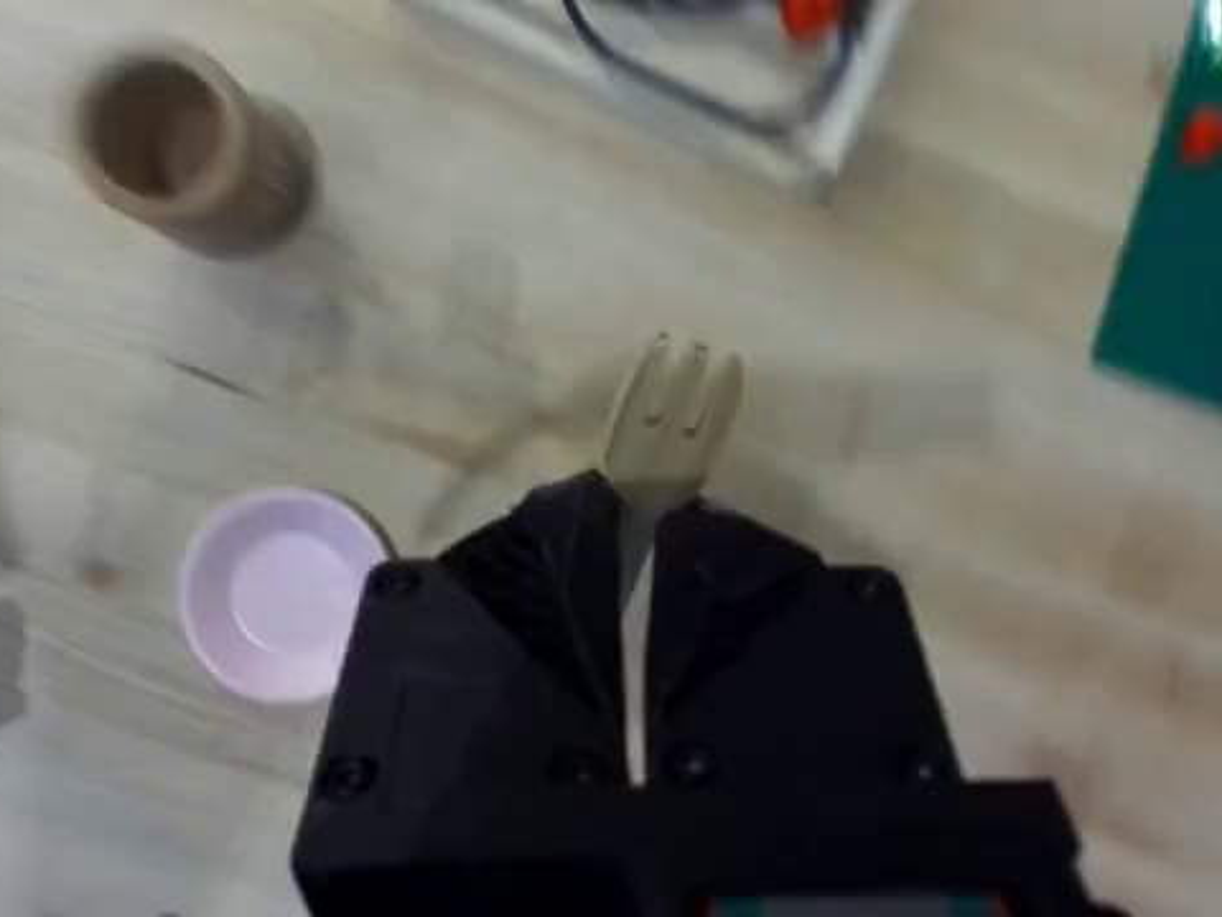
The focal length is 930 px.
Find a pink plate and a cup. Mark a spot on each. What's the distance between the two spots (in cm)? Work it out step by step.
Pink plate: pixel (288, 548), depth ≈ 35.5 cm
Cup: pixel (192, 151), depth ≈ 32.7 cm
Difference in the image plane ≈ 14.5 cm
Depth difference = 35.5 - 32.7 = 2.8 cm
Distance = √(difference in the image plane² + depth difference²) = √(14.5² + 2.8²) = 14.8 cm
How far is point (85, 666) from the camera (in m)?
0.354
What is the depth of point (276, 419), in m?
0.359
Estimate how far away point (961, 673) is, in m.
0.379
